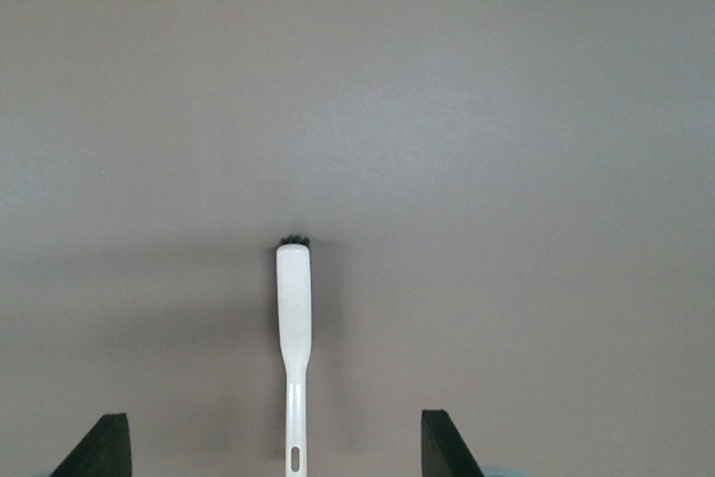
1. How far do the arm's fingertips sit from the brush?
I estimate 42 centimetres.
